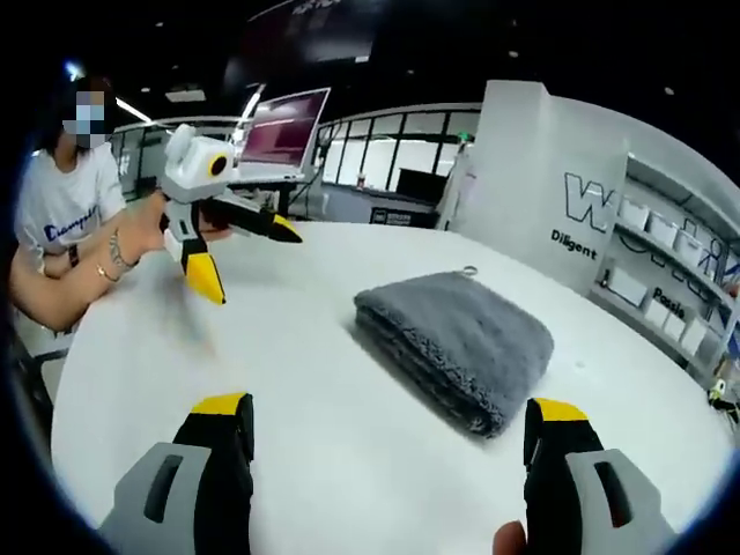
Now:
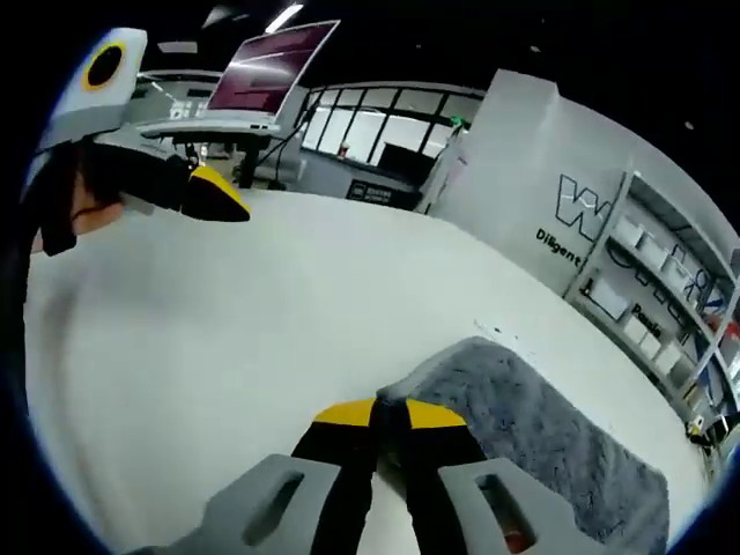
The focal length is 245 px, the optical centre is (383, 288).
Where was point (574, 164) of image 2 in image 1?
[574, 159]
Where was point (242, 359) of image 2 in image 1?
[297, 299]
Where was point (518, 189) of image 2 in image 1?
[527, 194]
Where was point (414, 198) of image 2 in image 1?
[433, 218]
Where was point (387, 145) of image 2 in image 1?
[402, 170]
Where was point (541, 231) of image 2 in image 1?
[556, 232]
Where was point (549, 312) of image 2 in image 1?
[537, 291]
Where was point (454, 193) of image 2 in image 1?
[469, 208]
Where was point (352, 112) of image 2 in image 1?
[364, 142]
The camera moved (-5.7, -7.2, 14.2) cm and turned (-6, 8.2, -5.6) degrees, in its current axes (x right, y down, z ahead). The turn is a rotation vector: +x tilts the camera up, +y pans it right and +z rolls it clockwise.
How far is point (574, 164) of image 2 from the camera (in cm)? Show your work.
Same point in image 1: (574, 159)
Lens distortion: too large to triangulate
Depth by eye ≈ 159.8 cm
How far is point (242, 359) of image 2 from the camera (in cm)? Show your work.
Same point in image 1: (297, 299)
Lens distortion: too large to triangulate
Depth by eye ≈ 13.0 cm
